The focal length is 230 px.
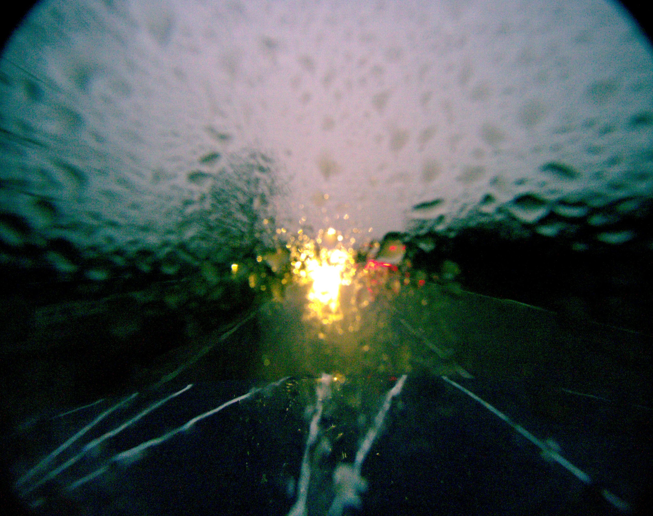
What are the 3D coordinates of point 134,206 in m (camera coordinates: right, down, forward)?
(-7.36, -2.05, 8.73)

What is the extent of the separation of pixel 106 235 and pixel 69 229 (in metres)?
1.02

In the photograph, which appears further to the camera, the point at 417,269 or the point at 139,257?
the point at 417,269

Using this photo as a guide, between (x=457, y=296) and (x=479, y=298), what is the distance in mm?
793

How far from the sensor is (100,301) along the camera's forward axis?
54.7 ft

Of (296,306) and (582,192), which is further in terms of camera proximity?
(582,192)

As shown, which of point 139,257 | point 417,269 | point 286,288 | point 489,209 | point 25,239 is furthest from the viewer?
point 417,269

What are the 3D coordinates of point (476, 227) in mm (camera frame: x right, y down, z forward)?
(10987, -2427, 16975)

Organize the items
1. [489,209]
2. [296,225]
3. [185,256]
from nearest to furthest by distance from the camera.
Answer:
1. [185,256]
2. [489,209]
3. [296,225]

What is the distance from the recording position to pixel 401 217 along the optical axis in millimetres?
28439

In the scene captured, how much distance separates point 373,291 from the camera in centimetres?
1138

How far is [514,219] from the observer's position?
509 inches

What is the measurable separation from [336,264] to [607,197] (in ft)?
65.8

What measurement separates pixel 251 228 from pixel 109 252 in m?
9.57

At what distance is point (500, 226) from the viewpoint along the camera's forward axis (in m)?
14.0

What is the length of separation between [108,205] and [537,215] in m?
18.7

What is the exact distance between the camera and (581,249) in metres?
9.37

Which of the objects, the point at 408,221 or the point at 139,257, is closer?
the point at 139,257

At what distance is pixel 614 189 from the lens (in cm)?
871

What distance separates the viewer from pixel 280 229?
30.4 metres

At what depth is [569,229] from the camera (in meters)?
10.1

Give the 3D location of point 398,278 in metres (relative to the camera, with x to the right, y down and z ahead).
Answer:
(5.32, 1.32, 17.35)

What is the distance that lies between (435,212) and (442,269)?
1685 centimetres
